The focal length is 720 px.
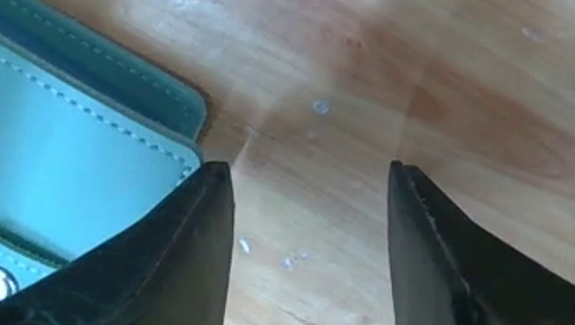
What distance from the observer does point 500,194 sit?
0.495 ft

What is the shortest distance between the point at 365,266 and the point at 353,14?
0.192 ft

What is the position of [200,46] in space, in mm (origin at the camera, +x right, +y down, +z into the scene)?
(-18, -25, 152)

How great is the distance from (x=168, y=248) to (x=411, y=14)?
2.73 inches

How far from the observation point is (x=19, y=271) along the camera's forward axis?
0.531 feet

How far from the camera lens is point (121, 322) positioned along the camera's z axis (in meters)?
0.073

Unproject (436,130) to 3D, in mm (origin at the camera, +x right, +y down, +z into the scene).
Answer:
(31, -7, 148)

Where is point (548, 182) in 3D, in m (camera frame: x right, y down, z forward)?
(0.054, 0.004, 0.147)

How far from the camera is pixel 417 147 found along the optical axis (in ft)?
0.494

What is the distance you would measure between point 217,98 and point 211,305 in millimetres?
48

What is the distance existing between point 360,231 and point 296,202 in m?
0.016

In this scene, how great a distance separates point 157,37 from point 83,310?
3.45 inches

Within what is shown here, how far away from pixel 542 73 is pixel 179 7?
75mm

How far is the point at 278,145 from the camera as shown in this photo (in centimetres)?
15.8

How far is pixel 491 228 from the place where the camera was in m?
0.155

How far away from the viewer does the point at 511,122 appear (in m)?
0.144

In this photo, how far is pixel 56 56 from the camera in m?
0.156

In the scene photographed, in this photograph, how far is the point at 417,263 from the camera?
10.3cm
